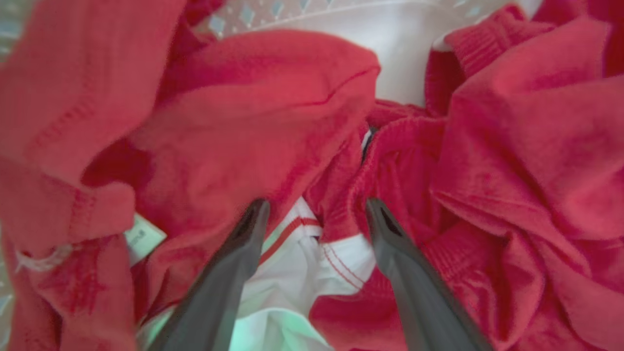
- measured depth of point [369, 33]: 4.8in
